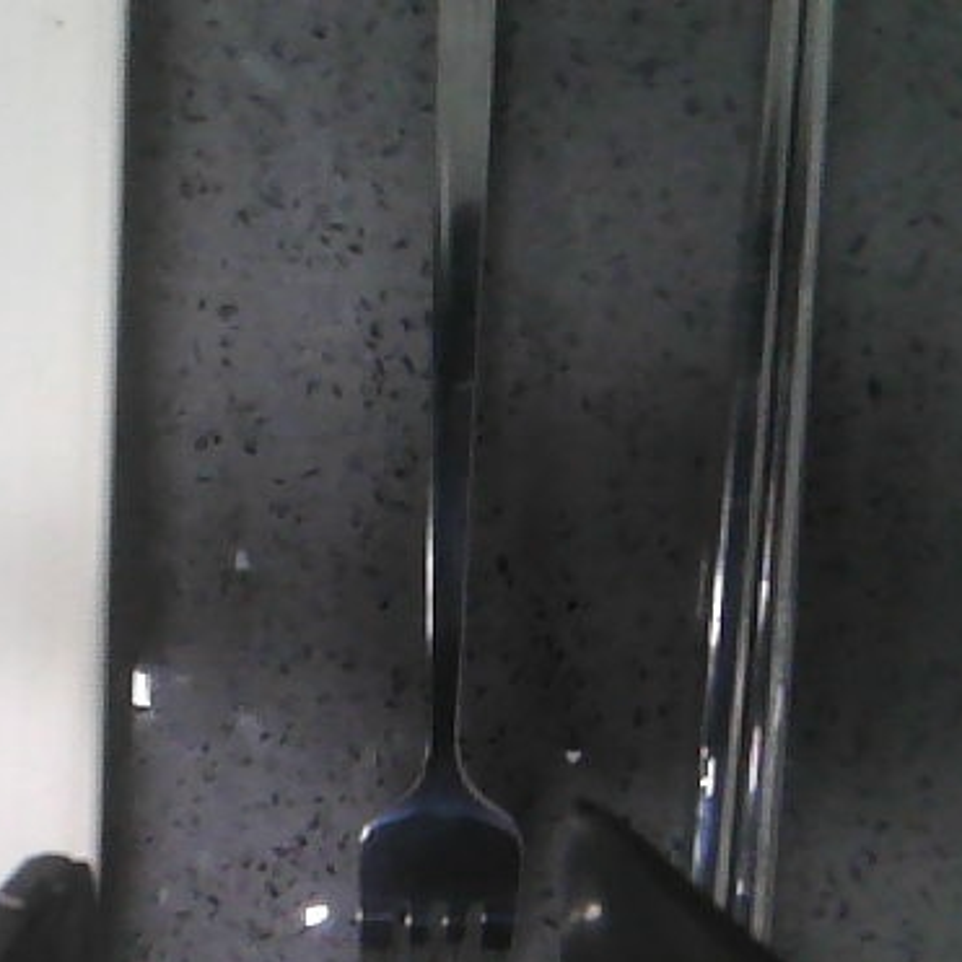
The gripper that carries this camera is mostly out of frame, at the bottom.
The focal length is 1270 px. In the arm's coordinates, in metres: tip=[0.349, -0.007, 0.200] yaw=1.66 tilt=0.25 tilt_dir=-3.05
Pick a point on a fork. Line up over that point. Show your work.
Fork: pixel (439, 854)
Spot straight below the gripper: (340, 746)
Error right in the picture: about 0.015 m
Error up in the picture: about -0.015 m
Picture right, in the arm's axes = (cos(yaw), sin(yaw)) = (cos(1.66), sin(1.66)) = (-0.089, 0.996)
Picture up, in the arm's axes = (-sin(yaw), cos(yaw)) = (-0.996, -0.089)
Move = error right * picture right + error up * picture up = 0.015 * (-0.089, 0.996) + (-0.015) * (-0.996, -0.089) = (0.014, 0.016) m
Target = tip + move = (0.349, -0.007) + (0.014, 0.016) = (0.363, 0.009) m
Length of the move = sqrt(0.014^2 + 0.016^2) = 0.021 m
Lined up before moving (within 0.02 m)? 0.021 >= 0.02, so no
